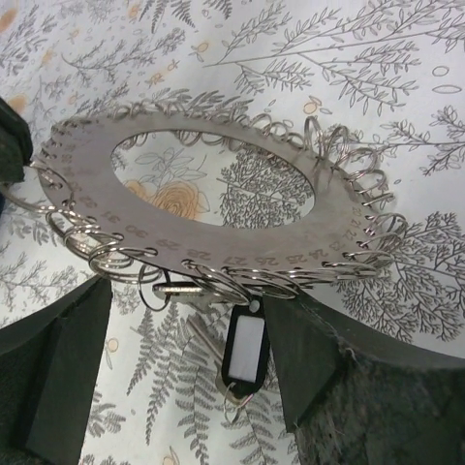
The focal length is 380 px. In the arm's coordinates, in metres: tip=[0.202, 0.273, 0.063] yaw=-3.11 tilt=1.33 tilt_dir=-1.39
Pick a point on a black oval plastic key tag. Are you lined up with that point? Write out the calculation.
Black oval plastic key tag: at (247, 348)
Spot straight below the gripper: (187, 284)
Offset right in the image ≈ 0.000 m
Offset up in the image ≈ -0.018 m
Image right, in the arm's axes = (cos(yaw), sin(yaw)) = (cos(-3.11), sin(-3.11)) = (-1.000, -0.032)
Image up, in the arm's axes = (-sin(yaw), cos(yaw)) = (0.032, -1.000)
Move = offset right × image right + offset up × image up = 0.000 × (-1.000, -0.032) + (-0.018) × (0.032, -1.000) = (-0.001, 0.018) m
Goal = tip + move = (0.202, 0.273) + (-0.001, 0.018) = (0.201, 0.291) m
Length of the move = √((-0.001)² + 0.018²) = 0.018 m
Lined up (within 0.02 m)? 0.018 < 0.02, so yes
